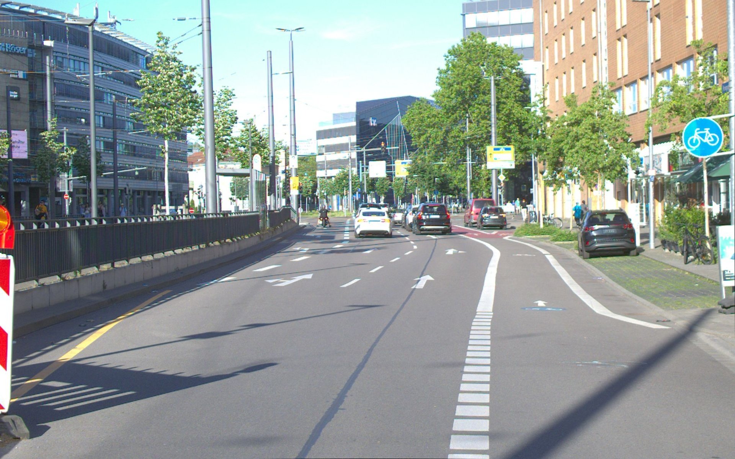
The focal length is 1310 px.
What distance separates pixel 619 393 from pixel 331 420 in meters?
2.93

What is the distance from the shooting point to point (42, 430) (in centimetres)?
910

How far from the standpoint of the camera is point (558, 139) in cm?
6701

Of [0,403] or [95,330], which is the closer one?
[0,403]

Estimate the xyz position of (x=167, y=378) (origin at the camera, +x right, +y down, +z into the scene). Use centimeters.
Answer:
(-181, 140, 1205)

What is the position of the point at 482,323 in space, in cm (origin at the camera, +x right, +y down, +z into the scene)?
(165, 139, 1851)

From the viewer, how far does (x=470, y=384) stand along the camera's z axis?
1176cm

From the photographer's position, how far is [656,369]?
13071 millimetres

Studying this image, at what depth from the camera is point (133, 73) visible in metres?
41.3

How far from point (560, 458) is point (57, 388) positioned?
4.99 metres

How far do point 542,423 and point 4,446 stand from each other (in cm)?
381

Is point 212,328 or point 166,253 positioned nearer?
point 212,328

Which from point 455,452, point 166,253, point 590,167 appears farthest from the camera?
point 590,167

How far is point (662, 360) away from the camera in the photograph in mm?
13948

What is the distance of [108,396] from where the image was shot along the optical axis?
1094 cm

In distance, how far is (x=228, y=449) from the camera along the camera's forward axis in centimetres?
852

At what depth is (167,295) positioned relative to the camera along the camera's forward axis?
24400 mm

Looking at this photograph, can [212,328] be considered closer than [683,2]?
Yes

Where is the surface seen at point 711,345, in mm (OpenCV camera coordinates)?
(4130, 1429, 15632)

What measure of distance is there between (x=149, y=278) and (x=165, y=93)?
10.5 metres

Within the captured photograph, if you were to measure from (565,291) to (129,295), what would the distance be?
9775 millimetres

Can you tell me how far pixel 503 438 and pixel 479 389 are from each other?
256 cm

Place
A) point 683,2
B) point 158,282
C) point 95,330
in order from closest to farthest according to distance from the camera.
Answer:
point 95,330
point 158,282
point 683,2
